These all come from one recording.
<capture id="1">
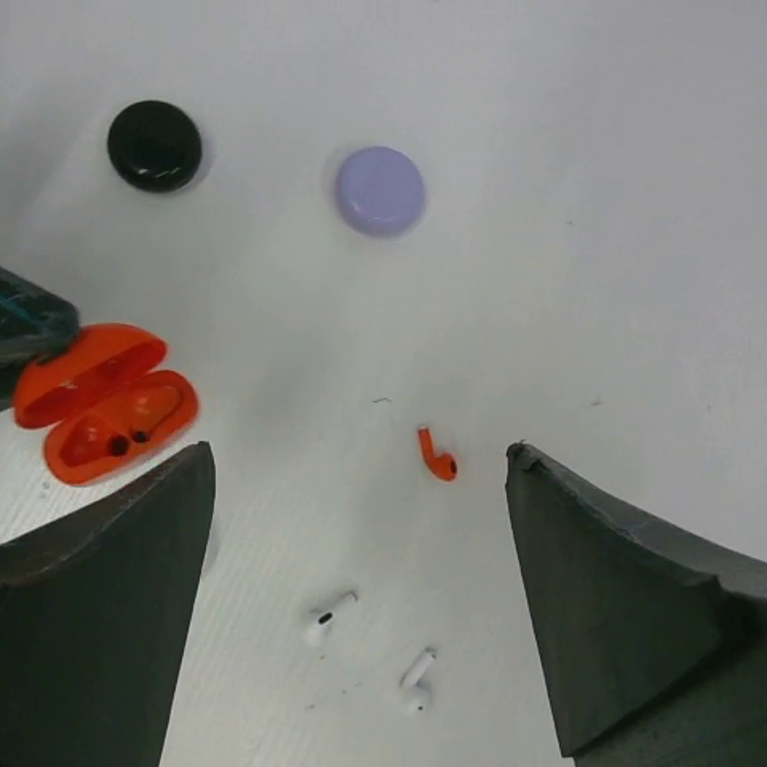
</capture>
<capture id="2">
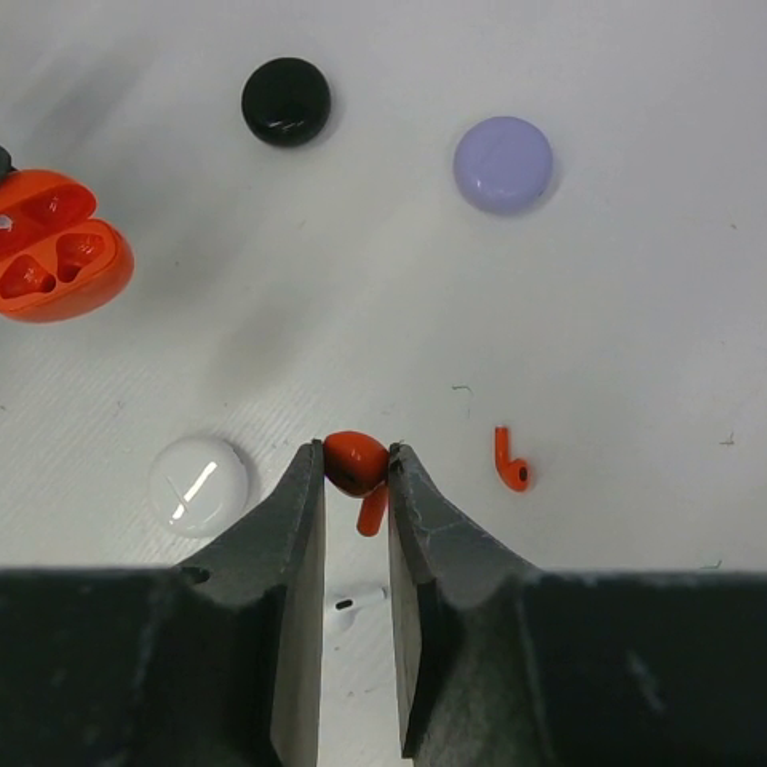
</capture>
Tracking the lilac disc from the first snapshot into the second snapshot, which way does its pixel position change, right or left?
Right
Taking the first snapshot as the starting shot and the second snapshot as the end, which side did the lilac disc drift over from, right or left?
Left
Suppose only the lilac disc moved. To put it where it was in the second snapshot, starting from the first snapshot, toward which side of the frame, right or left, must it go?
Right
